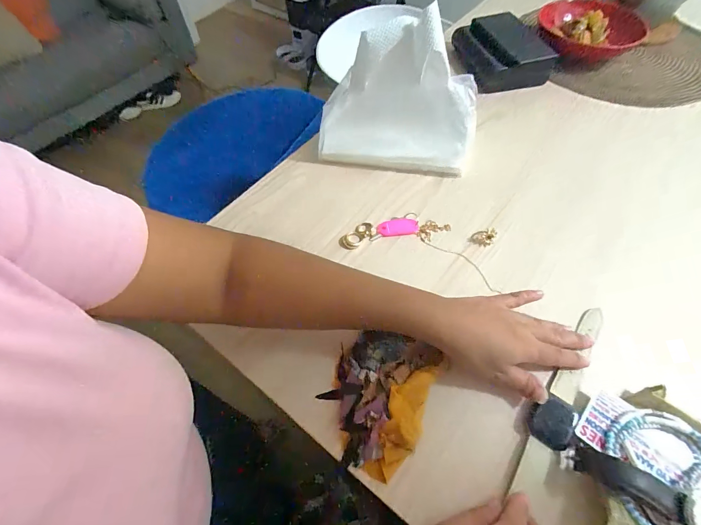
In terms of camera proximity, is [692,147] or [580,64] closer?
[692,147]

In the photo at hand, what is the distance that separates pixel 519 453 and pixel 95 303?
1.146 feet

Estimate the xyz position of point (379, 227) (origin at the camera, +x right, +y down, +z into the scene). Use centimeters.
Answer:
(3.6, -4.4, 43.0)

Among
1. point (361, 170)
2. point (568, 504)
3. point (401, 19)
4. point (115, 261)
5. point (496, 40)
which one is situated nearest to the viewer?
point (115, 261)

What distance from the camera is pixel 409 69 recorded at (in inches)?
15.43

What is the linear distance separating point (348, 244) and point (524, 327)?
0.211m

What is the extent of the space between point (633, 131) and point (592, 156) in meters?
0.093

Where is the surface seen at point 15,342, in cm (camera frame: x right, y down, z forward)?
(-14.6, 3.5, 15.0)

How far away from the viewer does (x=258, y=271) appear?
0.300 metres

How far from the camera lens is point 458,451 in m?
0.306

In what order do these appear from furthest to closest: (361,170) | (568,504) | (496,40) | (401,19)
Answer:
(496,40) > (361,170) > (401,19) > (568,504)

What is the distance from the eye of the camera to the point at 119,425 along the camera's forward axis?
17.8 cm

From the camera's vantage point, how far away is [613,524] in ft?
0.837

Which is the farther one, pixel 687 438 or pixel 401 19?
pixel 401 19

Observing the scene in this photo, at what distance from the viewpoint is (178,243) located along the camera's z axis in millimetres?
271

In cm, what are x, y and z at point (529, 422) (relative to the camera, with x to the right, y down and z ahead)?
(16.4, 14.6, 31.3)

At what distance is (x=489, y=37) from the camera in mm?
559

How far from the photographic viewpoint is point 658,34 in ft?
2.031

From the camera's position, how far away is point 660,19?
0.625 metres

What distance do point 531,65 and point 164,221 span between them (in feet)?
2.017

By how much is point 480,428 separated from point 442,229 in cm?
22.7

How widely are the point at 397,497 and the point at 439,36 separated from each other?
448 millimetres

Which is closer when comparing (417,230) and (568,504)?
(568,504)
